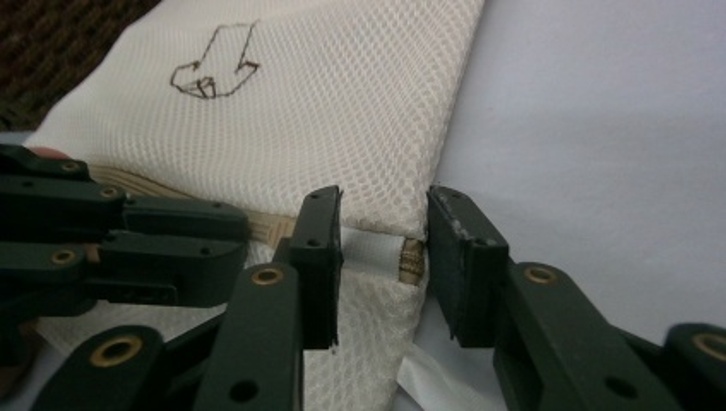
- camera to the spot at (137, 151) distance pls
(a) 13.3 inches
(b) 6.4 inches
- (b) 6.4 inches
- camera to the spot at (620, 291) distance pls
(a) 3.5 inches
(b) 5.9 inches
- (a) 3.5 inches
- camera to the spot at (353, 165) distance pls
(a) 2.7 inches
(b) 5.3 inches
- (b) 5.3 inches
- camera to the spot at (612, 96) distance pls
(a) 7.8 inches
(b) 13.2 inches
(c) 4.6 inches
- (c) 4.6 inches
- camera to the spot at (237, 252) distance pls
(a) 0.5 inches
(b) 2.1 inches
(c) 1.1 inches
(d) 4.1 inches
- (d) 4.1 inches
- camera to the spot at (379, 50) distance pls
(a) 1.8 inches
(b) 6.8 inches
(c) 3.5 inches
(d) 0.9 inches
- (b) 6.8 inches
